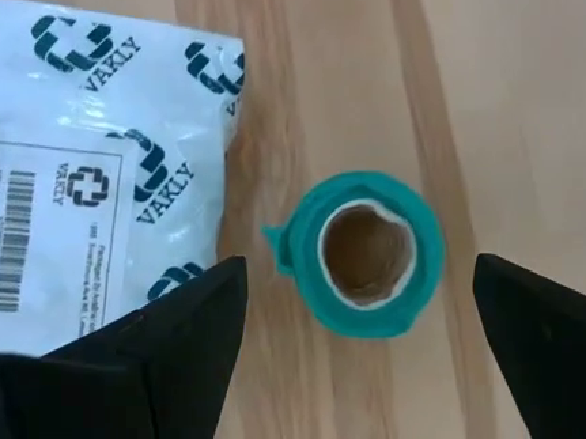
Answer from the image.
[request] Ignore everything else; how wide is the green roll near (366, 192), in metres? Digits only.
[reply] 0.044
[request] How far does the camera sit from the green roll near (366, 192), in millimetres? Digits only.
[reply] 127
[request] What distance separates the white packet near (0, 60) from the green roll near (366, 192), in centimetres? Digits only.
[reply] 12.1
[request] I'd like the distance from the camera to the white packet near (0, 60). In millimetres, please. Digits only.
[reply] 136
